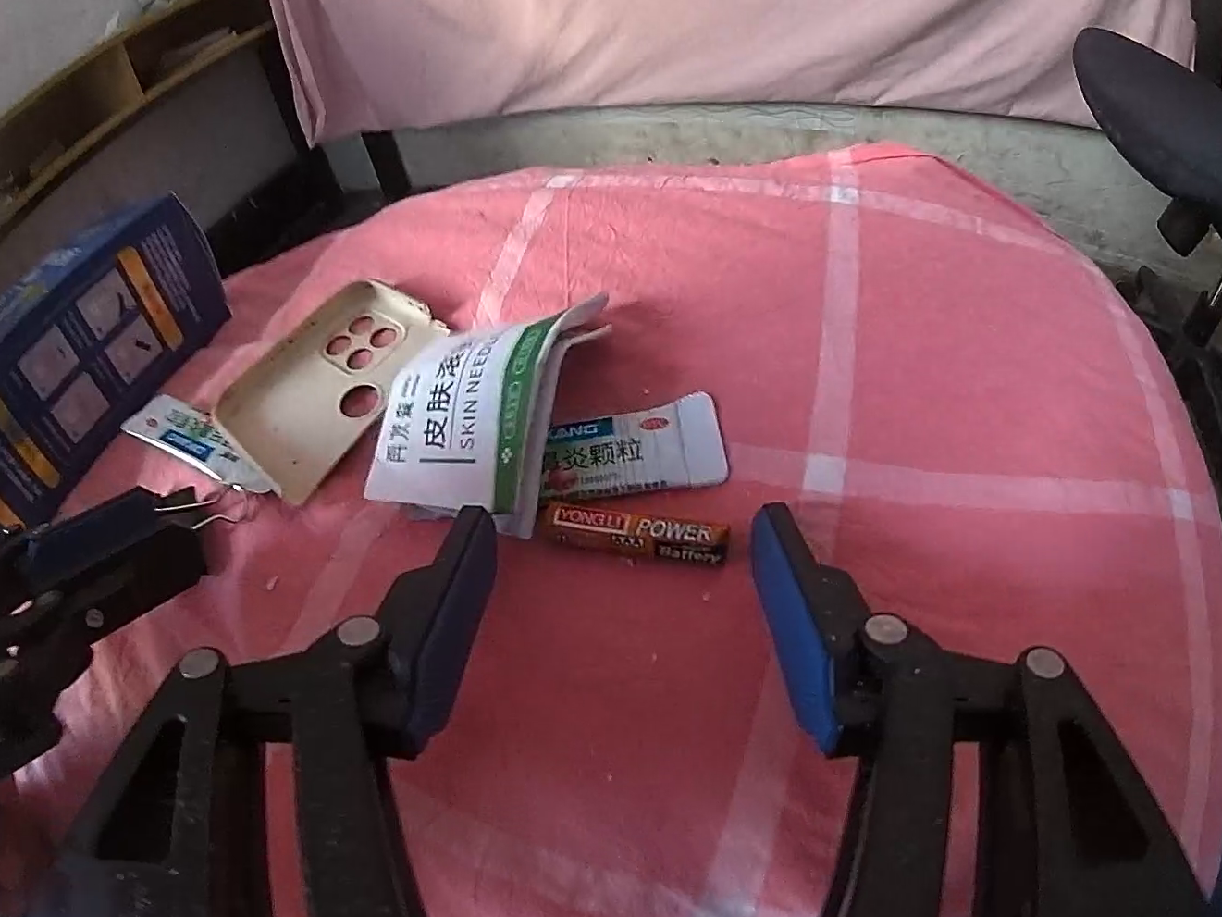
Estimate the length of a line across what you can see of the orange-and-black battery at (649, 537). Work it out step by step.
Physical span: about 4.0 cm
Endpoints: (538, 522), (728, 548)
Span in the image = sqrt((728 - 538)^2 + (548 - 522)^2) = 192 px
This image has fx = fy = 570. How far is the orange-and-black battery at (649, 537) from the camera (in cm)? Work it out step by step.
Depth = focal length * physical span / span in the image = 570 * 4.0 / 192 = 11.9 cm
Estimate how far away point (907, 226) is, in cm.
15.5
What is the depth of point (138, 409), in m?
0.187
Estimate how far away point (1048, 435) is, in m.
0.107
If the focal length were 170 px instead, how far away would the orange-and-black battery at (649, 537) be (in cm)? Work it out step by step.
Depth = focal length * physical span / span in the image = 170 * 4.0 / 192 = 3.5 cm
